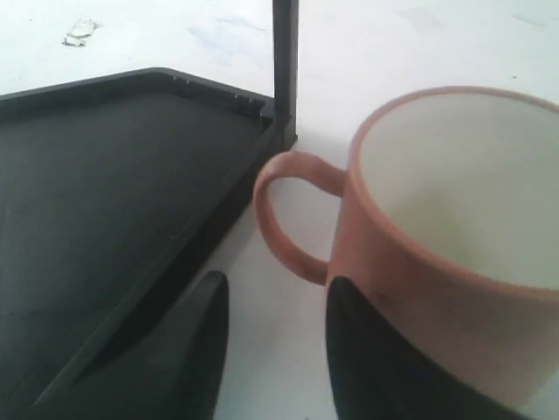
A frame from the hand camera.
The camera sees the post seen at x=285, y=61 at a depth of two hundred twenty-five millimetres.
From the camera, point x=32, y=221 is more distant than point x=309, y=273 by thirty-seven millimetres.
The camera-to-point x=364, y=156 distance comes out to one hundred thirty-one millimetres.
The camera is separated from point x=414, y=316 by one hundred ten millimetres.
